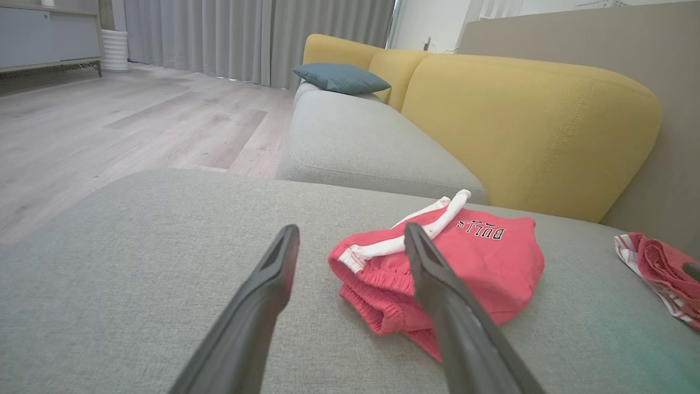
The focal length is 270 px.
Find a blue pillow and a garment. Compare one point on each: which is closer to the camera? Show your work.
Blue pillow: pixel (343, 78), depth ~ 159.4 cm
Garment: pixel (484, 242), depth ~ 33.1 cm
Compare the depths: 33.1 < 159.4
Answer: garment
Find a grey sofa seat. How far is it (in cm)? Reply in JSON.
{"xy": [122, 278], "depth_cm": 22.2}
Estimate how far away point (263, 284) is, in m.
0.076
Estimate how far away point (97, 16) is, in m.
2.036
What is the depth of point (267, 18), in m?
3.043
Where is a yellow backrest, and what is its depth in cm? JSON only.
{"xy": [548, 126], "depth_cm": 61.6}
